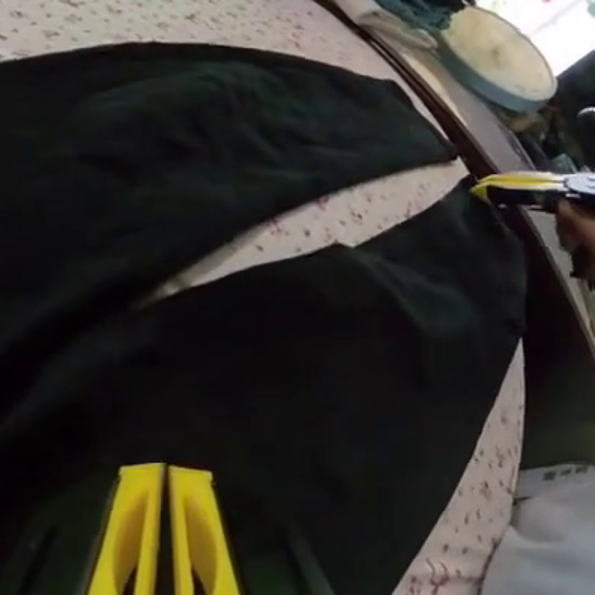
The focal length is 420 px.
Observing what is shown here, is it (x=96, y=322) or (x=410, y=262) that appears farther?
(x=410, y=262)

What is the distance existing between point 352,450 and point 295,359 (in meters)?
0.067

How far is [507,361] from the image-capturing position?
1.500ft

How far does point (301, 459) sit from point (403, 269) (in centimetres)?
21.6

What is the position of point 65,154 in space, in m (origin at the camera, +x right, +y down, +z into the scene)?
(-0.137, -0.103, 0.250)

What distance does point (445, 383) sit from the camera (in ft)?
1.160

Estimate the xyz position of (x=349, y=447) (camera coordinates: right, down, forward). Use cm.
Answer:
(3.5, 8.9, 25.6)

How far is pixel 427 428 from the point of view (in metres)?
0.316

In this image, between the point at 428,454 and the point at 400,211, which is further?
the point at 400,211

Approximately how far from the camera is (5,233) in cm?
19.8

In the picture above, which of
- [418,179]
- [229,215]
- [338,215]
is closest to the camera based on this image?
[229,215]

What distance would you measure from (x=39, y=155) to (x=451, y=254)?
39.7 cm

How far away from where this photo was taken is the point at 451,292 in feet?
1.403

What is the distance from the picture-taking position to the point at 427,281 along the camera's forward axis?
40.5cm

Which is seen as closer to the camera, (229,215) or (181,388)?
(181,388)

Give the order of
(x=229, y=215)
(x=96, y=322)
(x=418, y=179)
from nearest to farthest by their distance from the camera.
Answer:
(x=96, y=322), (x=229, y=215), (x=418, y=179)

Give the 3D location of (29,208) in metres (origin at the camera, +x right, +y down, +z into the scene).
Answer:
(-0.144, -0.062, 0.215)

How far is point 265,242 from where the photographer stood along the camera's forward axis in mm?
311

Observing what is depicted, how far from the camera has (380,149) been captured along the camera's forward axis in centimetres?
51.0

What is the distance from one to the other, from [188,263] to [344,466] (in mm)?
155

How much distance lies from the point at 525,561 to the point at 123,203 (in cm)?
42.8

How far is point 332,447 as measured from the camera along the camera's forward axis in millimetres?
247

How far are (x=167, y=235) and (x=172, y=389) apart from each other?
10.5 cm
